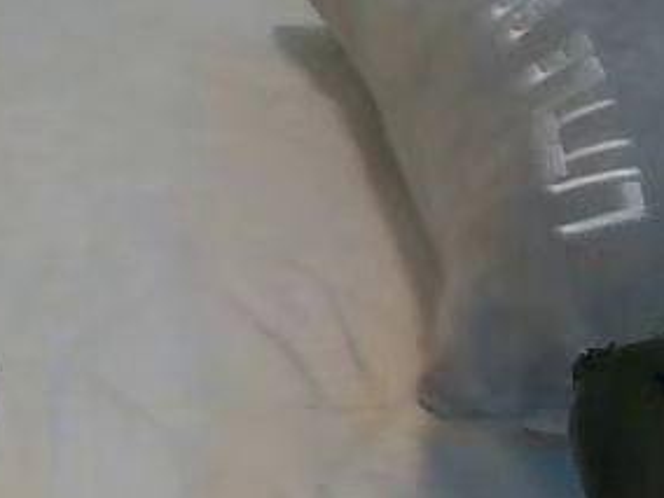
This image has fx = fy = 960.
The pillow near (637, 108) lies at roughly 29 centimetres from the camera.
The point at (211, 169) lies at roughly 49 centimetres from the camera.
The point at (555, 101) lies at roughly 30 centimetres from the camera.
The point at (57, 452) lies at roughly 33 centimetres from the camera.
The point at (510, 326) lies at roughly 26 centimetres from the camera.
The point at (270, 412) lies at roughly 35 centimetres from the camera.
